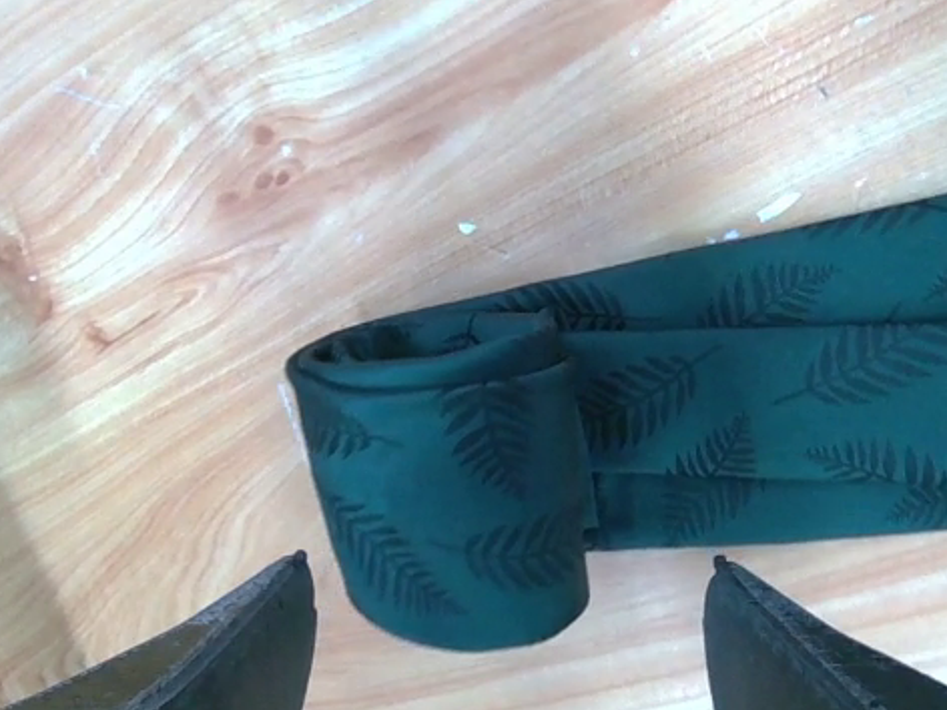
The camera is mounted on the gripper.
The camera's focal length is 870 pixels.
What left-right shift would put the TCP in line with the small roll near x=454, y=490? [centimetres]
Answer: left 1.0
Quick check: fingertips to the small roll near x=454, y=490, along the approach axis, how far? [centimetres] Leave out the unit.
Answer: 2.1
